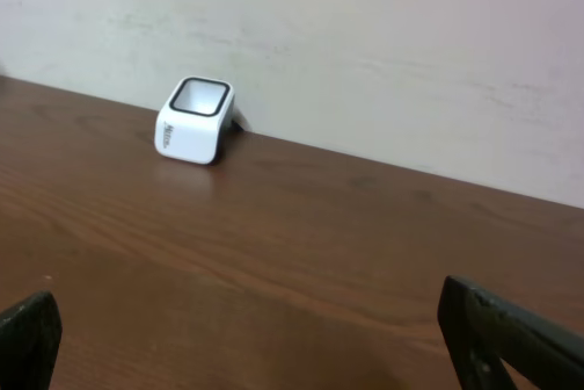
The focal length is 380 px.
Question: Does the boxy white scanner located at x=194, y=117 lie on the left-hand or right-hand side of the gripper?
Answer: Left.

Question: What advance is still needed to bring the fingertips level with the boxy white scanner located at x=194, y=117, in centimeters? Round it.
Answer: 41cm.

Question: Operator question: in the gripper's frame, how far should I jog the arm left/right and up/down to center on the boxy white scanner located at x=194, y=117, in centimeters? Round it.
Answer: 6cm left, then 6cm down.

